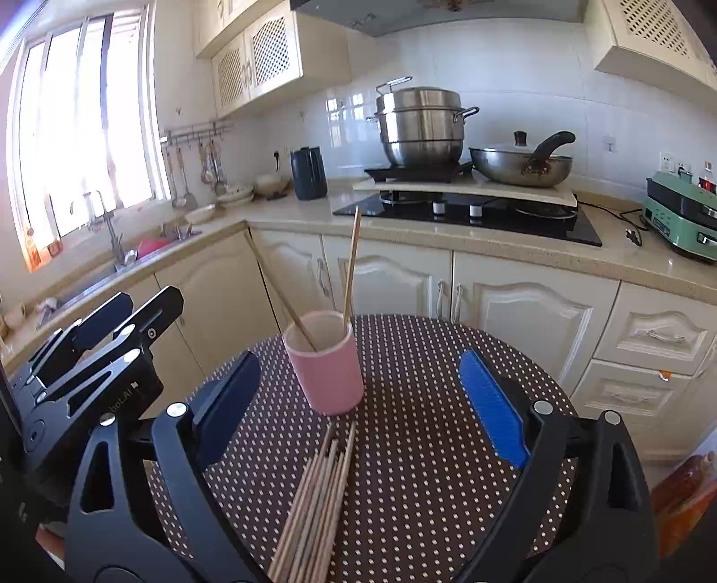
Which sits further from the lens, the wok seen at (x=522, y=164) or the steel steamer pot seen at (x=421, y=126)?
It would be the steel steamer pot.
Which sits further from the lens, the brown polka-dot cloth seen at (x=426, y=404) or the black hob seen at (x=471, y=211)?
It would be the black hob.
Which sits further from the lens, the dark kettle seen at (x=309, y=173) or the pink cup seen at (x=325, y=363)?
It would be the dark kettle.
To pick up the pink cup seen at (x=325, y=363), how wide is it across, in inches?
It measures about 3.1 in.
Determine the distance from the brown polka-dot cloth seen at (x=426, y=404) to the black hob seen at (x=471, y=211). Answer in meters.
~0.491 m
